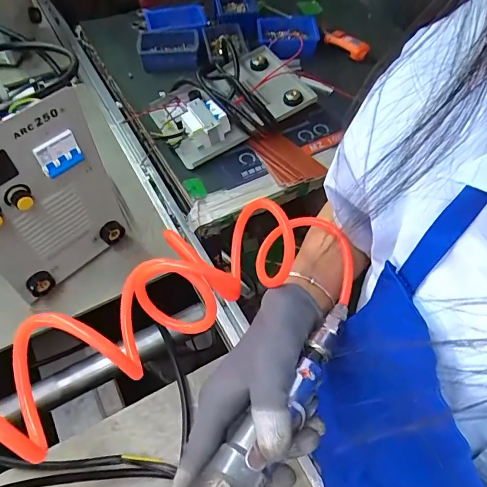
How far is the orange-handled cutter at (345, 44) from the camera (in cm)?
103.6
